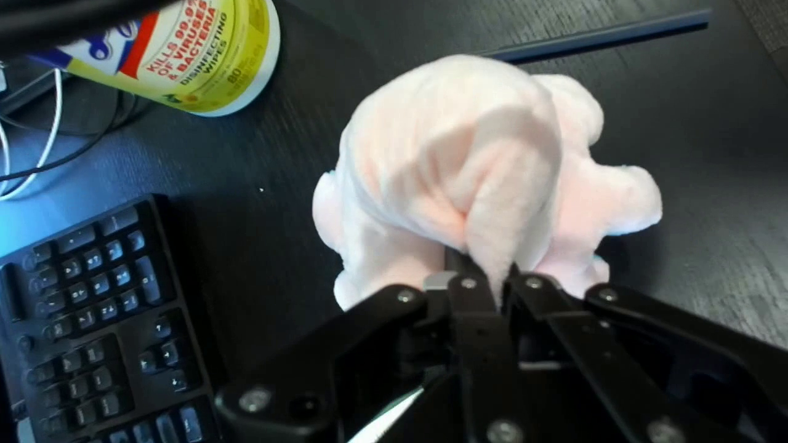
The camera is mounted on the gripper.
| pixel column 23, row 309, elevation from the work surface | 3.6 centimeters |
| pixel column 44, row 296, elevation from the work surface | 3.4 centimeters |
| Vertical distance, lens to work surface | 28.8 centimeters |
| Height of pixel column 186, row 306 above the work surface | 2.2 centimeters |
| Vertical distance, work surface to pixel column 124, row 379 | 3.1 centimeters |
